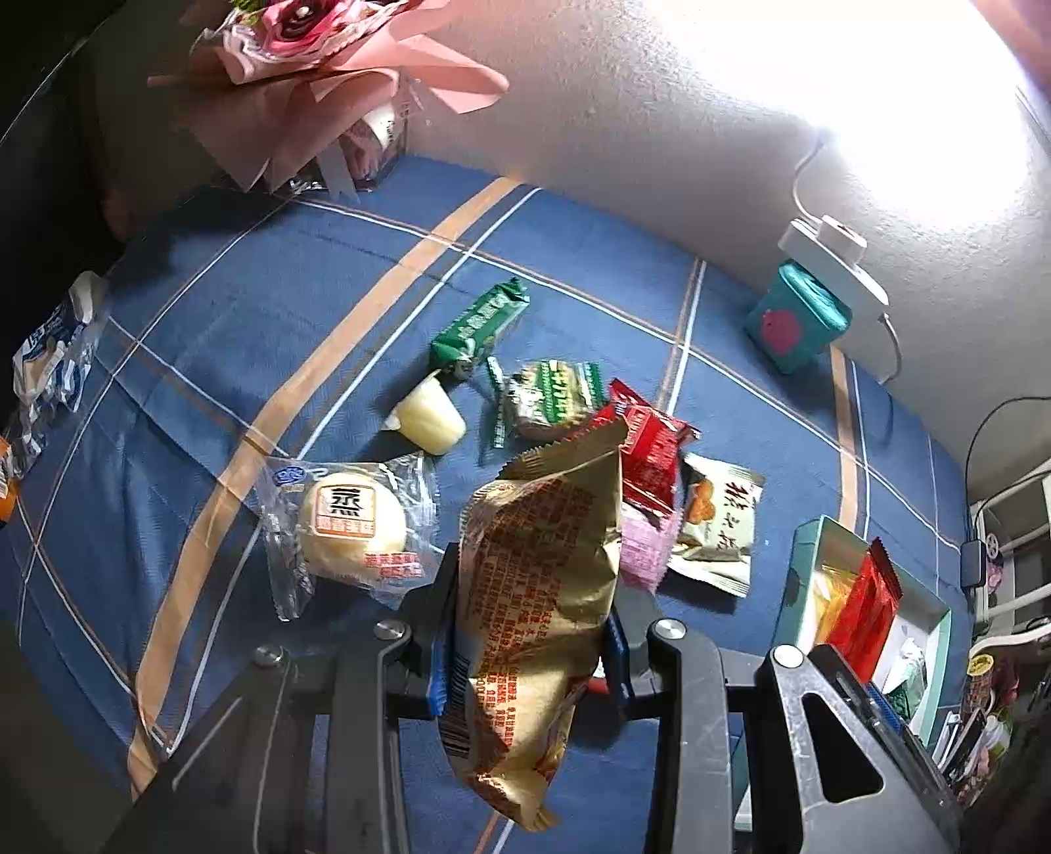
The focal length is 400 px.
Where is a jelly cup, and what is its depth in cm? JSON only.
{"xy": [431, 417], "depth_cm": 21.7}
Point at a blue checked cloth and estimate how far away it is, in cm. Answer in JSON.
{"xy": [262, 315], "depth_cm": 25.9}
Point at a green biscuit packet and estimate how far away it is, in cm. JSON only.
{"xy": [479, 324], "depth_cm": 23.4}
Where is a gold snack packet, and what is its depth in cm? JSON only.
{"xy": [539, 579], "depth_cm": 8.2}
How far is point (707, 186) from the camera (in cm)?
30.9
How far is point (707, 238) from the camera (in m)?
0.360
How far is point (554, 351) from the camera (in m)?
0.285
